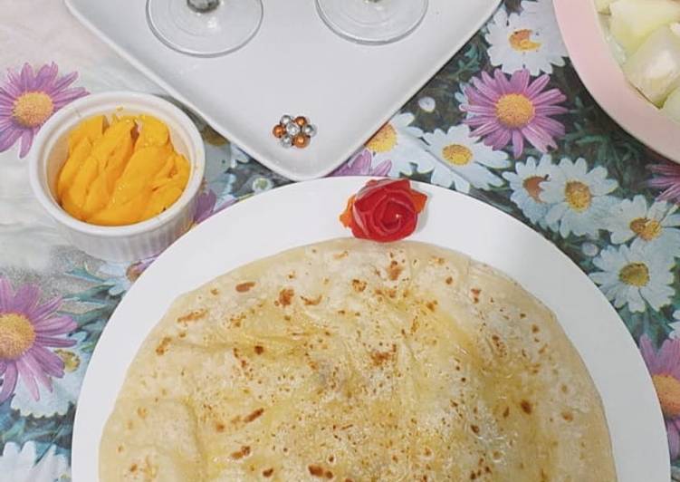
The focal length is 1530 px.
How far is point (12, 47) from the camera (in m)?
0.838
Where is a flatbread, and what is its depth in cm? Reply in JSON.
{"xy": [357, 377], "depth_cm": 72.6}
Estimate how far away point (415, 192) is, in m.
0.752
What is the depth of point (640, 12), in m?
0.803
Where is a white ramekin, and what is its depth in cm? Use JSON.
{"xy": [122, 235], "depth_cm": 74.1}
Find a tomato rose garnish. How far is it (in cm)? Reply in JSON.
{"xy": [384, 210], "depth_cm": 73.9}
